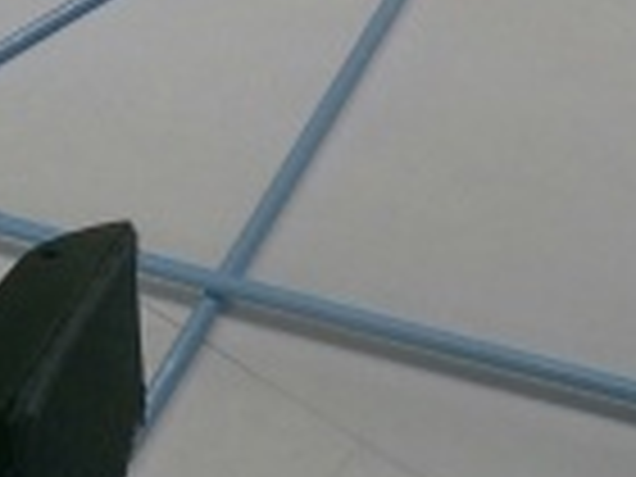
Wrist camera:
Query: Where along the depth axis is the point at x=392, y=15, counting from the camera? Use a full sentence.
Result: The point at x=392, y=15 is at a depth of 26.2cm.
Query: Where along the depth axis is the point at x=342, y=361, counting from the camera? Use a full sentence.
Result: The point at x=342, y=361 is at a depth of 20.5cm.
Query: Where along the depth axis is the point at x=38, y=129, counting from the camera? Use a full sentence.
Result: The point at x=38, y=129 is at a depth of 24.9cm.
Query: Where along the depth axis is the point at x=265, y=297, counting from the camera? Use a full sentence.
Result: The point at x=265, y=297 is at a depth of 21.2cm.
Query: Where along the depth axis is the point at x=106, y=442, counting from the camera? Use a full sentence.
Result: The point at x=106, y=442 is at a depth of 8.9cm.
Query: Where along the depth axis is the point at x=124, y=38, counting from the camera? Use a full sentence.
Result: The point at x=124, y=38 is at a depth of 26.5cm.
Query: What's the z-distance of the point at x=315, y=197 from the camera? Use a full sentence.
Result: In camera coordinates, the point at x=315, y=197 has a depth of 23.0cm.
Query: Measure the point at x=315, y=197 to the point at x=106, y=442, straight line. Use a full sentence.
Result: As the crow flies, the point at x=315, y=197 to the point at x=106, y=442 is 14.5cm.
